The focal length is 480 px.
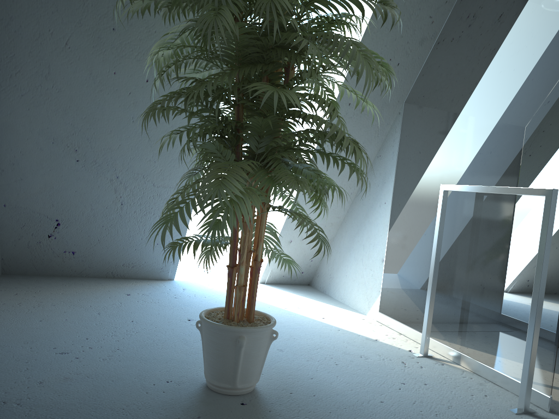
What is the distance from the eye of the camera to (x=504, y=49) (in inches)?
89.0

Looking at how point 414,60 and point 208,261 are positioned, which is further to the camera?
point 414,60

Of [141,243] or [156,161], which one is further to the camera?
[141,243]

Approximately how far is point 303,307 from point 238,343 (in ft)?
5.05

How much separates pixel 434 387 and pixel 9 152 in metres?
2.42

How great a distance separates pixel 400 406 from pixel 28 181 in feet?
7.51

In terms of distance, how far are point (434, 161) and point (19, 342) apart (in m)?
2.18

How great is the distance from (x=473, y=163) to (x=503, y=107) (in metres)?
0.29

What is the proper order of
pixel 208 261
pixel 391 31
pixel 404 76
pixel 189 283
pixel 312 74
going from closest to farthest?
pixel 312 74
pixel 208 261
pixel 391 31
pixel 404 76
pixel 189 283

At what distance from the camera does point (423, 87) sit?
280 cm

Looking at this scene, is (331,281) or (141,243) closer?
(141,243)

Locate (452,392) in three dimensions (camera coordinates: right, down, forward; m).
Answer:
(0.71, 0.75, 1.98)

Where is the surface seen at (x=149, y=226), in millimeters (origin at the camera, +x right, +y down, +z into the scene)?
(-852, 109, 3169)

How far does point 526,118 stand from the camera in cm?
211

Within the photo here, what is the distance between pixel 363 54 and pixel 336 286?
2.38 meters

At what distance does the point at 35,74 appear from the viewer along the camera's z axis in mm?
2369

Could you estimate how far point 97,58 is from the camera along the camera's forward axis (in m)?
2.39

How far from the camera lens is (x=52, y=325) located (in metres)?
2.25

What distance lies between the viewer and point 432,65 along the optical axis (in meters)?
2.74

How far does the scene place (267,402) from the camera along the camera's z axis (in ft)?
5.54

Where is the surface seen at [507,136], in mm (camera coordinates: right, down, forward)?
(1035, -333, 2192)

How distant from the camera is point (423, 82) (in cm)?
281

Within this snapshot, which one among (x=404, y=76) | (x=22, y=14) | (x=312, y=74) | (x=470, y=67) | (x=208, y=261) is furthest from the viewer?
(x=404, y=76)
